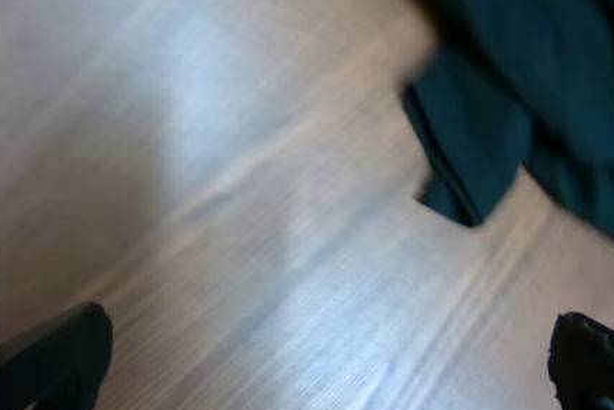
<question>Identify whether the black garment at (587, 83) is left or right of the gripper in the image. Reply in plain English.</question>
<answer>Right for the black garment at (587, 83).</answer>
<question>Tell me whether the jaws would still fall short of the black garment at (587, 83) once pushed 100 millimeters along their axis. Reply YES or NO.</question>
<answer>YES</answer>
